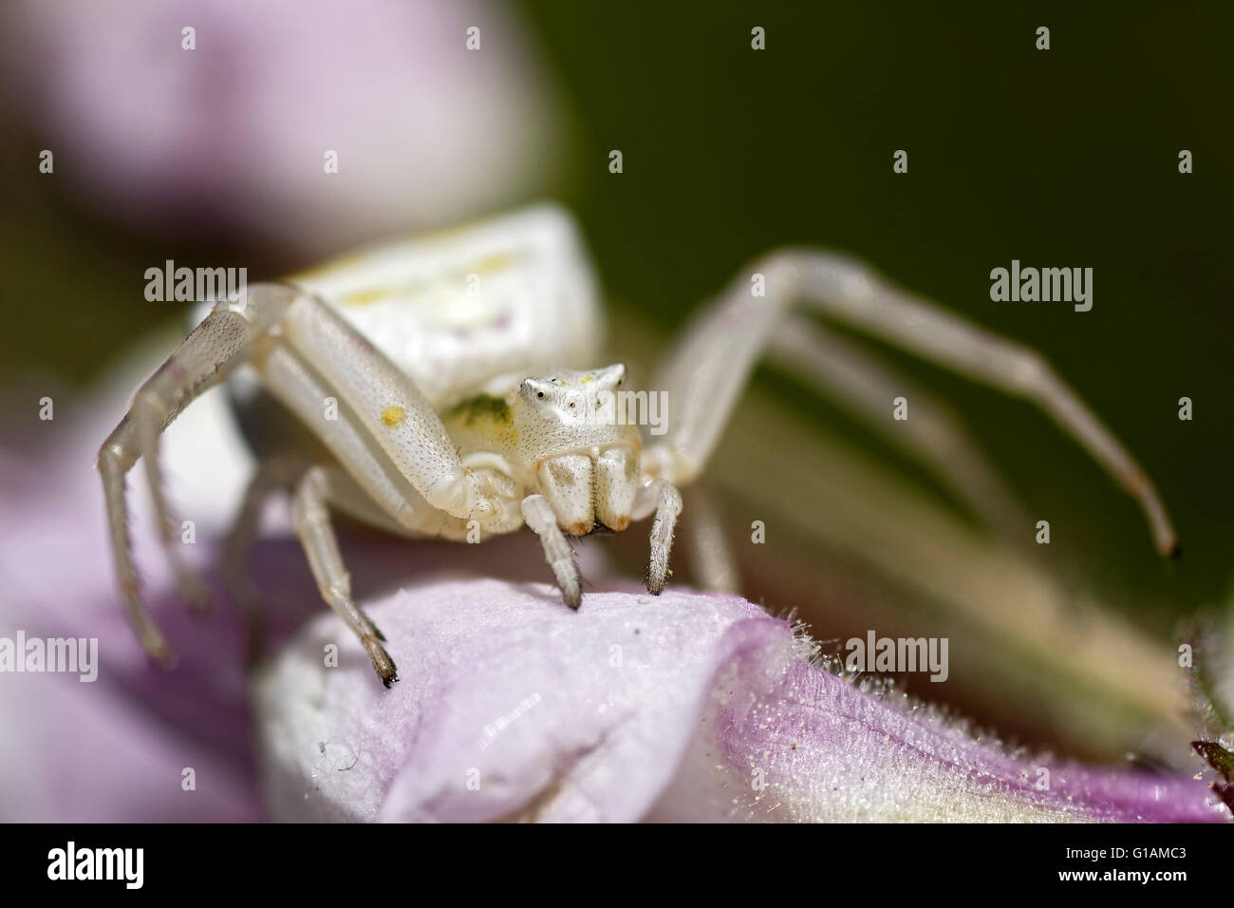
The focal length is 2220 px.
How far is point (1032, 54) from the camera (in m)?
0.047
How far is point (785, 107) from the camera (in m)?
0.051
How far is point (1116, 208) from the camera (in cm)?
4.7
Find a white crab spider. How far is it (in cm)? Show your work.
Pixel: (513, 391)
Edges: (105, 444), (1031, 354)
Size in the image = sqrt((1031 - 105)^2 + (444 - 354)^2) = 930 px
True size: about 1.5 cm
Depth = focal length * true size / size in the image = 2220 * 1.5 / 930 = 3.6 cm
